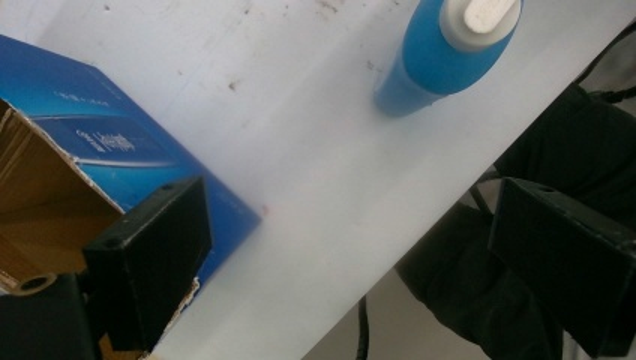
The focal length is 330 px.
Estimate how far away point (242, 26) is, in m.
0.333
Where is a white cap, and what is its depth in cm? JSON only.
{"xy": [477, 21], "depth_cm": 13.8}
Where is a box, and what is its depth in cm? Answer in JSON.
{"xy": [89, 153], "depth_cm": 21.4}
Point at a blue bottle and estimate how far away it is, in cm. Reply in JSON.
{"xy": [459, 30], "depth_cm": 14.6}
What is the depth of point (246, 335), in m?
0.377
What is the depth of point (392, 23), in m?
0.325
